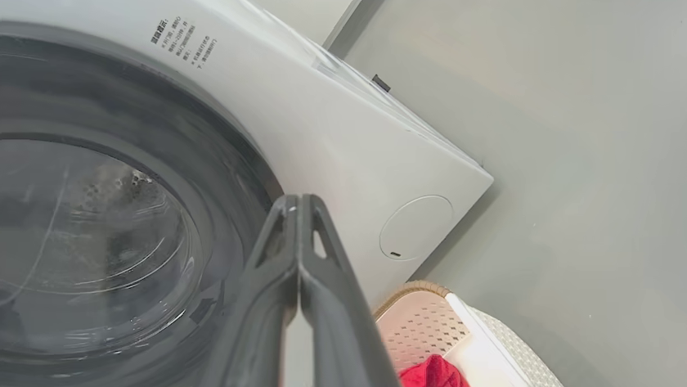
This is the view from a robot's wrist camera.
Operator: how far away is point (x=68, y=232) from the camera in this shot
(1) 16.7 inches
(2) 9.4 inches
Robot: 1
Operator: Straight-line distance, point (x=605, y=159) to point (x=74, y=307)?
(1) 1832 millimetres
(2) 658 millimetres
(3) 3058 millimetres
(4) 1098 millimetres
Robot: 2
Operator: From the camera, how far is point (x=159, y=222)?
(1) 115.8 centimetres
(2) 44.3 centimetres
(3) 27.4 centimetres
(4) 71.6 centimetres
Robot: 2
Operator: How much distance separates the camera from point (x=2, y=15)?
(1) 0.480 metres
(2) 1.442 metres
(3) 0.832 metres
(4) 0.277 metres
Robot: 4
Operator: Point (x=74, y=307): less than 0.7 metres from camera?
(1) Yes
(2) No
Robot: 1
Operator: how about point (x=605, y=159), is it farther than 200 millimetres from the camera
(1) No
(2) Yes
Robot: 2
